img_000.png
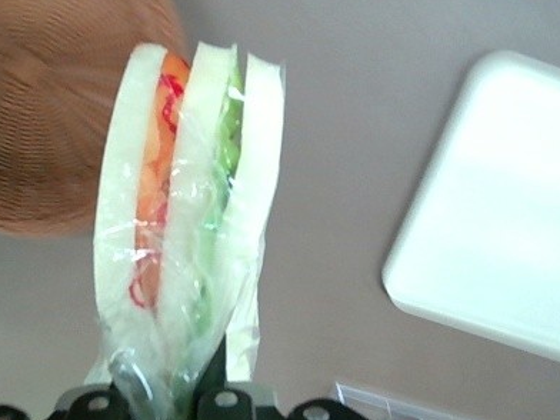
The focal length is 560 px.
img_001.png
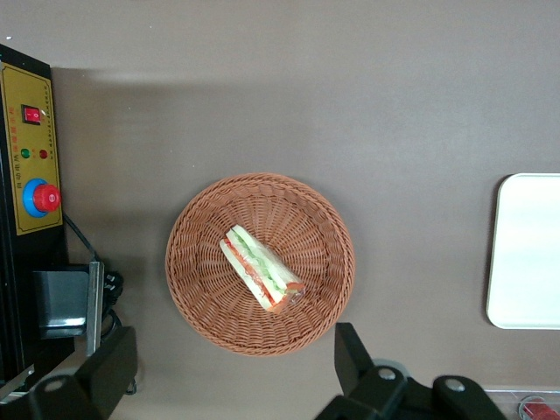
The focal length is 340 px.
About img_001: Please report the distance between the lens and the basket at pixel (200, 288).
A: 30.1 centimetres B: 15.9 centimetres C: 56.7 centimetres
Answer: C
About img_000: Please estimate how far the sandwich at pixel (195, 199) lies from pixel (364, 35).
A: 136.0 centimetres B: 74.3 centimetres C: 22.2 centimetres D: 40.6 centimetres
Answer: D
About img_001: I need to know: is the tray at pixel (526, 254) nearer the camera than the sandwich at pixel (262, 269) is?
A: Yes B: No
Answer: B
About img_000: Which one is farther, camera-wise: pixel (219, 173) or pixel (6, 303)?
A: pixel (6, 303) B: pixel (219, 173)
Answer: A
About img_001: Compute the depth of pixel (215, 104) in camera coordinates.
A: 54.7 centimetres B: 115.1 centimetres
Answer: A
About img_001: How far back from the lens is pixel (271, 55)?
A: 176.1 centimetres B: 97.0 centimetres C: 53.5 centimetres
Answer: C
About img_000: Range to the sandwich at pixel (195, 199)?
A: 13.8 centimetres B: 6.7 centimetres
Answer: A
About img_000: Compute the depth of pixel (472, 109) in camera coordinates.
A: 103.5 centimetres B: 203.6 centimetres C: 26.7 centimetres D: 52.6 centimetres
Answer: D
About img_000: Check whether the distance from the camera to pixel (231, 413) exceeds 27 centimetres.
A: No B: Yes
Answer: A
